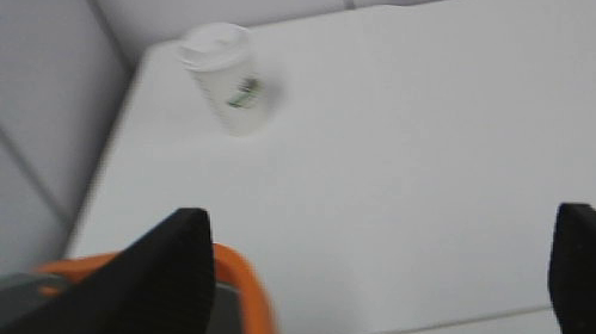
How much does the wrist need to advance for the fingertips to be even with the grey basket @ (245,311) (mm)? Roughly is fine. Answer in a sentence.
Answer:
The along-axis distance from the fingertips to the grey basket @ (245,311) works out to 137 mm.
Looking at the gripper, is the grey basket @ (245,311) off to its left or its right? Answer in a sentence.
Answer:
To reach the grey basket @ (245,311), the hand has to go left.
